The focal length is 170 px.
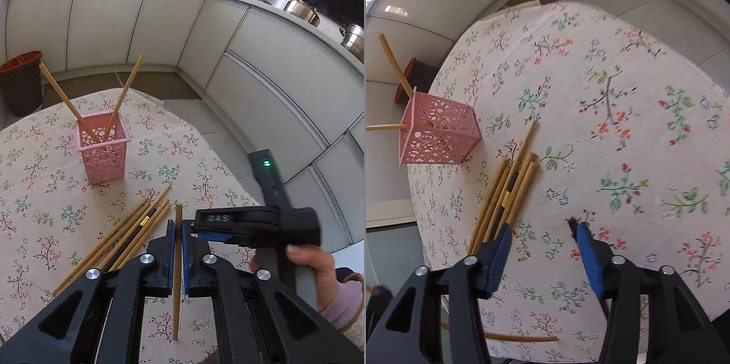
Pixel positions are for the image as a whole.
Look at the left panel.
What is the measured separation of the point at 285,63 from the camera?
51.1cm

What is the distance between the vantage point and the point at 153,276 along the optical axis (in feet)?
0.242

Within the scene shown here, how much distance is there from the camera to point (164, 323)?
0.646ft

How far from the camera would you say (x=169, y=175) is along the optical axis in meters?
0.343

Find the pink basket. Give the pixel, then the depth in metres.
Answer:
(103, 151), 0.223 metres

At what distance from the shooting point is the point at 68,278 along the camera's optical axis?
184 millimetres

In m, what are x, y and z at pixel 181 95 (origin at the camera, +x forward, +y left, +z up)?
(1.025, -0.002, 0.564)

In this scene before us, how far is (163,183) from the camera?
330mm

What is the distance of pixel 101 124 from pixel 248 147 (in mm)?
802

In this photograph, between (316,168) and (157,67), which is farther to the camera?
(157,67)

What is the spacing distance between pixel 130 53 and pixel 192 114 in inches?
23.73

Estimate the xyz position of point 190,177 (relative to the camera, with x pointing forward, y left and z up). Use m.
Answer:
(0.359, -0.017, 0.011)

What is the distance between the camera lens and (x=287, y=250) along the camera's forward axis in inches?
4.52

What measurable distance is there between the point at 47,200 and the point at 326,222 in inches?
36.98

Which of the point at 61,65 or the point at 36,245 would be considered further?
the point at 61,65

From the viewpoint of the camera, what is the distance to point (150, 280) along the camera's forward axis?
71mm

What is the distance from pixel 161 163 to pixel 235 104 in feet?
2.289

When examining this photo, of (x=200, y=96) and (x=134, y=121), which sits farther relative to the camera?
(x=200, y=96)
